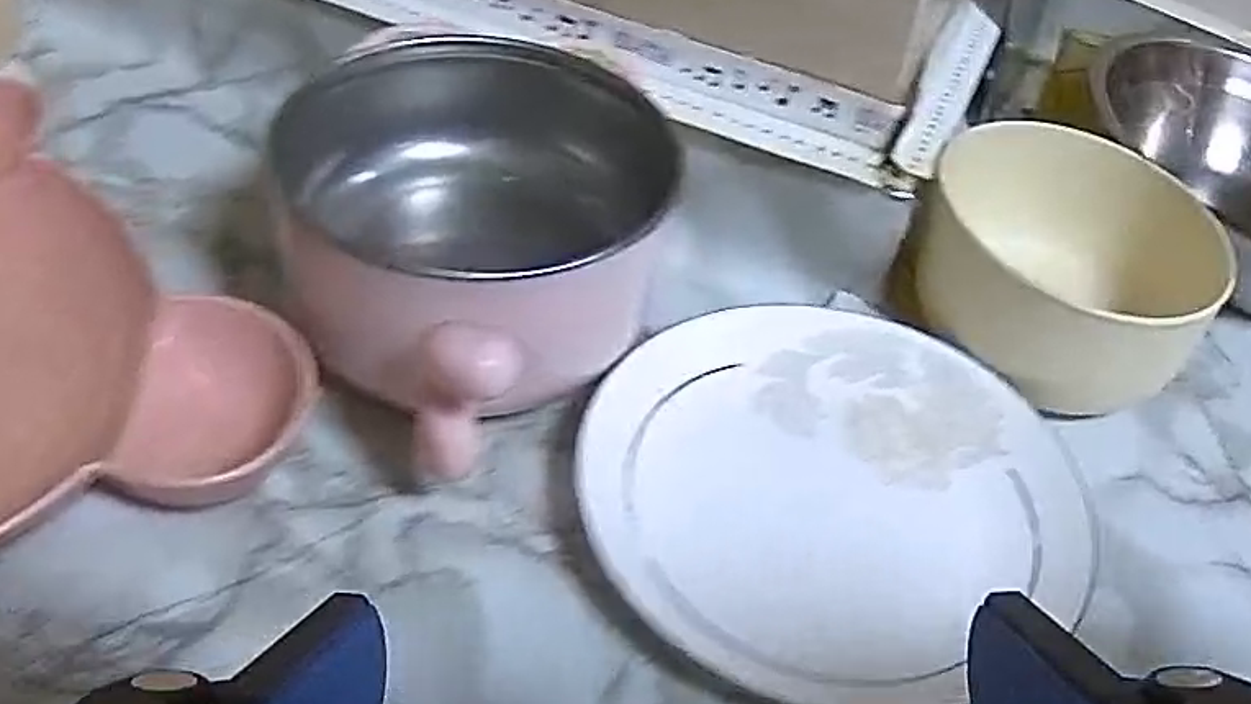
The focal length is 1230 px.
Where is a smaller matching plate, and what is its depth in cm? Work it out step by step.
Pixel: (806, 498)
Edges: (577, 463), (1092, 561)
Size in pixels = √((1092 − 577)² + (561 − 463)²) = 524 px
Real size ≈ 15.5 cm
Depth = focal length × real size ÷ size in pixels = 1230 × 15.5 ÷ 524 = 36.4 cm
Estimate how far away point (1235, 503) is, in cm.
39.2
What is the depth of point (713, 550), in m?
0.342
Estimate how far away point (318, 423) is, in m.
0.356
